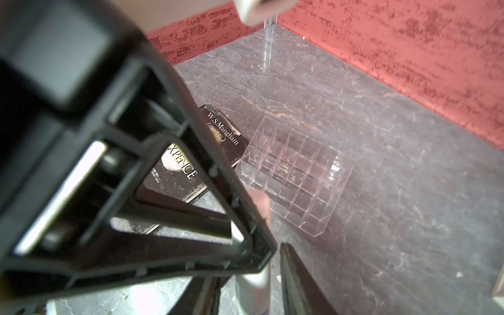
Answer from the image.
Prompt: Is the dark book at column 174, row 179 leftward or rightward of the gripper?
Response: Left

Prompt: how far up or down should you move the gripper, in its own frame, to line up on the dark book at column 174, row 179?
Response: Down: 7.3 cm

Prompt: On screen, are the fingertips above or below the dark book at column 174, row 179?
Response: Below

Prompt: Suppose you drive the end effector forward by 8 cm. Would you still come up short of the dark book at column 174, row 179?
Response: Yes

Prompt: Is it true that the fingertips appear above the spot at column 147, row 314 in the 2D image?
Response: Yes

